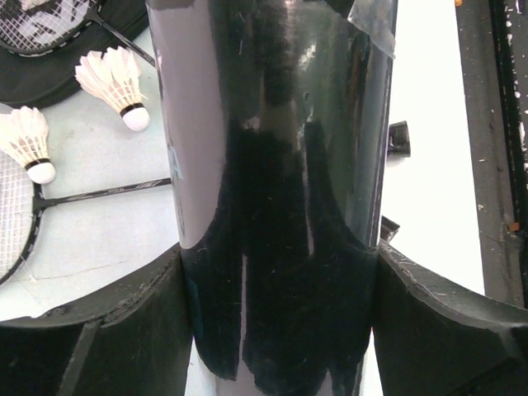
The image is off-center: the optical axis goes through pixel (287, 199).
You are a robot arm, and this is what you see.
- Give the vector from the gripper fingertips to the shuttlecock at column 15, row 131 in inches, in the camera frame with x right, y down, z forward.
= (-11.8, -3.7, 9.4)
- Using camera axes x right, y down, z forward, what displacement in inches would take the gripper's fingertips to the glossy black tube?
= (0.0, -1.7, -3.2)
